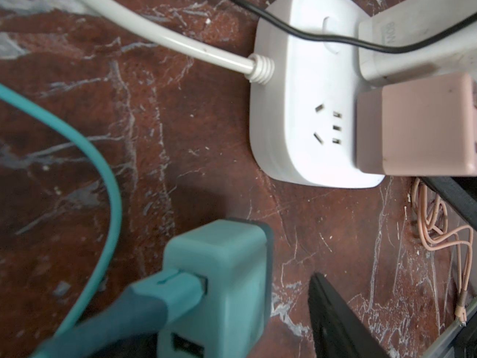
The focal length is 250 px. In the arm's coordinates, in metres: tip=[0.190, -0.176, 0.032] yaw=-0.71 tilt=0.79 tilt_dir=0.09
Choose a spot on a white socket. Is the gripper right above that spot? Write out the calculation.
White socket: pixel (303, 110)
Spot straight below the gripper: (236, 290)
Offset right in the image ≈ 0.033 m
Offset up in the image ≈ 0.068 m
Image right, in the arm's axes = (cos(yaw), sin(yaw)) = (cos(-0.71), sin(-0.71)) = (0.758, -0.652)
Image up, in the arm's axes = (-sin(yaw), cos(yaw)) = (0.652, 0.758)
Move = offset right * image right + offset up * image up = 0.033 * (0.758, -0.652) + 0.068 * (0.652, 0.758) = (0.069, 0.030) m
New position = tip + move = (0.190, -0.176) + (0.069, 0.030) = (0.259, -0.146) m
Length of the move = sqrt(0.069^2 + 0.030^2) = 0.075 m
Lined up (within 0.02 m)? 0.075 >= 0.02, so no
